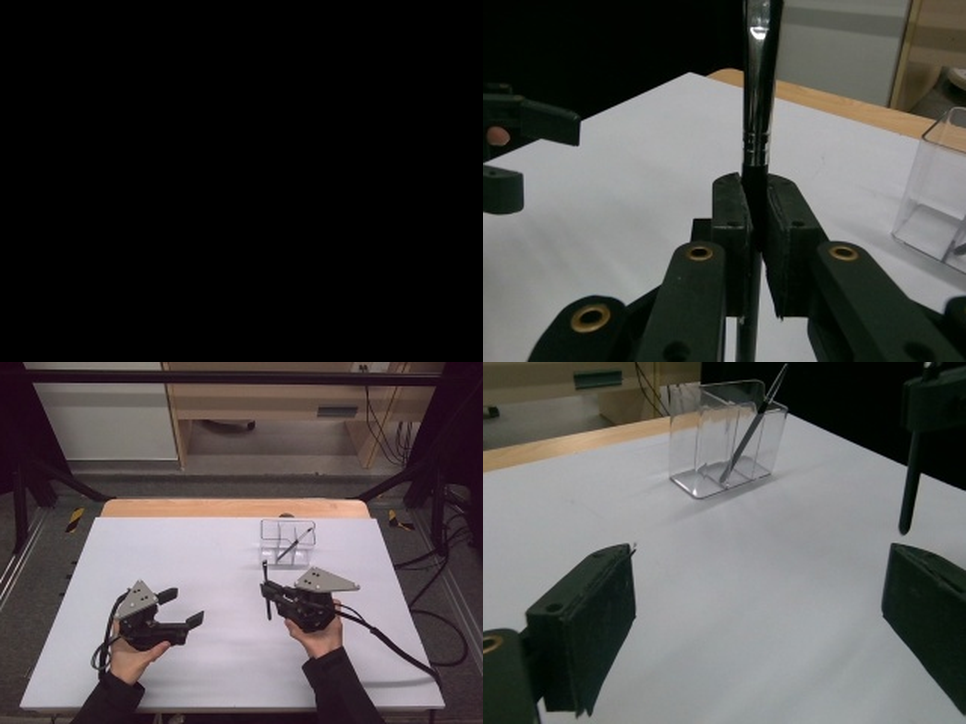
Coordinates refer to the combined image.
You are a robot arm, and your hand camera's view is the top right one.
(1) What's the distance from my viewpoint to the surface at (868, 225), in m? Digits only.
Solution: 0.297
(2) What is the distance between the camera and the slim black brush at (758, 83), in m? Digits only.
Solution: 0.081
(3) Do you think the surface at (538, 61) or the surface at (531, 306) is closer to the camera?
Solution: surface at (531, 306)
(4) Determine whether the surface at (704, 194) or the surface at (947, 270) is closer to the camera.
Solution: surface at (947, 270)
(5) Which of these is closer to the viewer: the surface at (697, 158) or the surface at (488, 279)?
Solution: surface at (488, 279)
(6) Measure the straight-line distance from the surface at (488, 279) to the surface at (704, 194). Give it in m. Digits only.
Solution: 0.215
